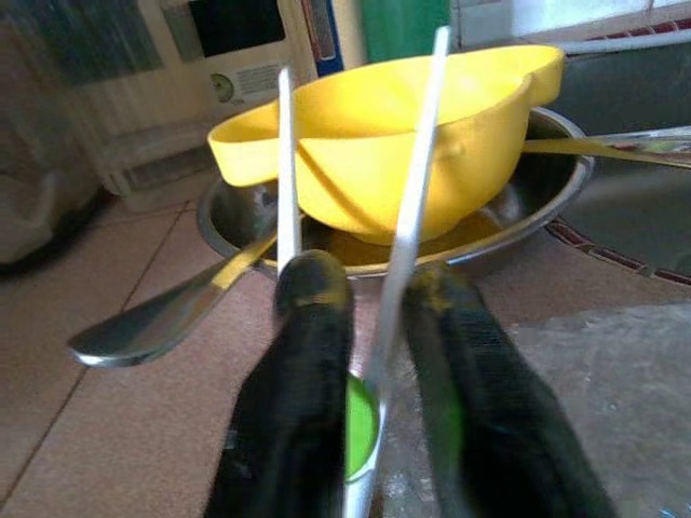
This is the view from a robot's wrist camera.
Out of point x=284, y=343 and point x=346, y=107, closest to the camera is point x=284, y=343.
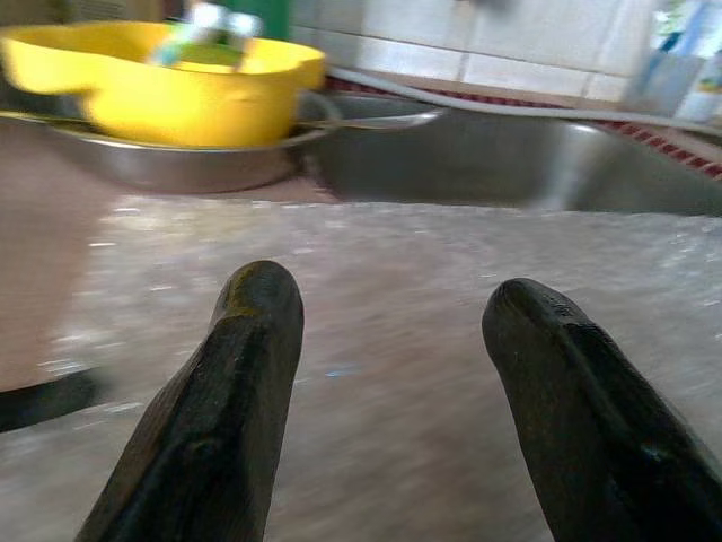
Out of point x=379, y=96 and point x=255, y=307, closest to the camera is point x=255, y=307.
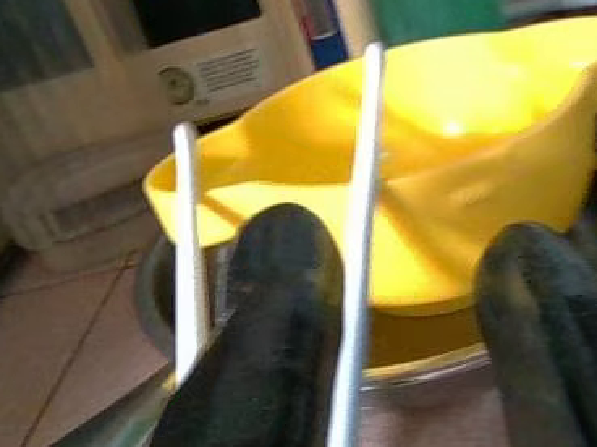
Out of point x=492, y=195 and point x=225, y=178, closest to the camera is point x=492, y=195.
